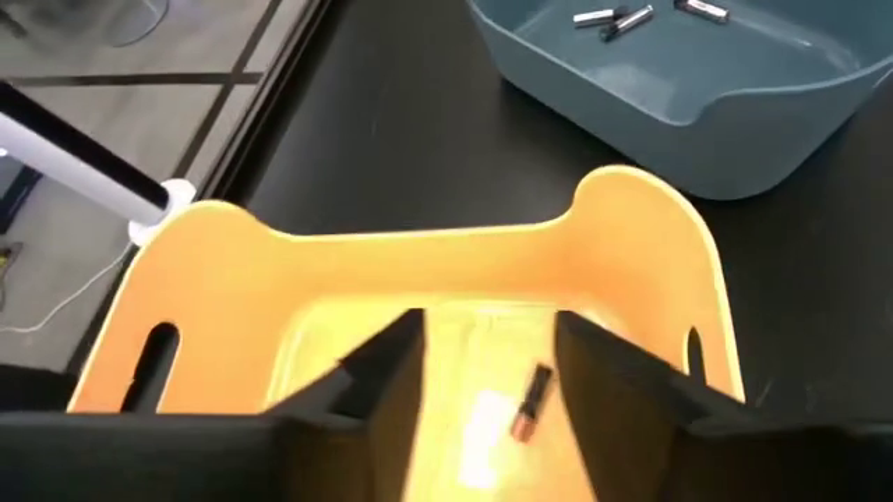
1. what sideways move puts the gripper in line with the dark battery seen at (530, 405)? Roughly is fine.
Probably 0.03m right.
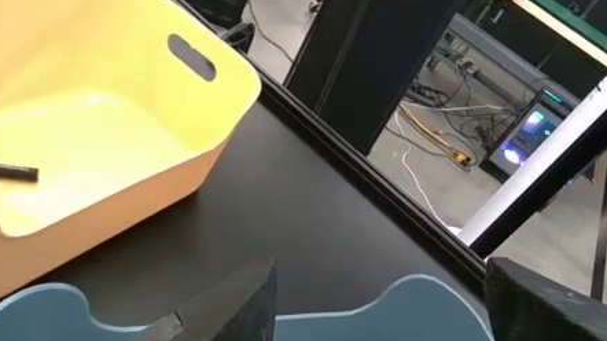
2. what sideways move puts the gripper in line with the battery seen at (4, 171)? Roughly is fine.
Probably 0.27m left.
